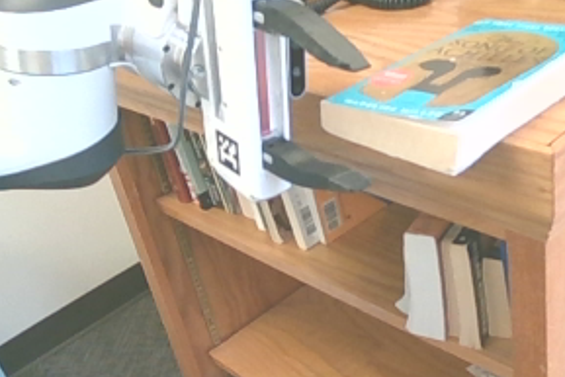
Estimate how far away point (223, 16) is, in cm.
53.3
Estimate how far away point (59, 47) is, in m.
0.570
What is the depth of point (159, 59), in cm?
57.9
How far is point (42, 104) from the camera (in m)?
0.587
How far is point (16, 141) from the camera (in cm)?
60.3
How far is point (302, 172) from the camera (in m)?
0.548
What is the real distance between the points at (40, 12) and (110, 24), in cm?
5.6
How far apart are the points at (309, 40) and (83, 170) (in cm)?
25.0
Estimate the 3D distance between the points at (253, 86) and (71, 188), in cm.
19.6
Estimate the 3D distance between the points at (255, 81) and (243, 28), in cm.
4.0
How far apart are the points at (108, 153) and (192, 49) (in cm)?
12.9
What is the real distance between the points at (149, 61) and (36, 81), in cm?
8.6
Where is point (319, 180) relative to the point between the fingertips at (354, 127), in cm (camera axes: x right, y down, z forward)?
-2.5, 3.2, 3.6
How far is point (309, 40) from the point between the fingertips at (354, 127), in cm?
6.3
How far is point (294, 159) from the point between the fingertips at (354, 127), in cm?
6.9
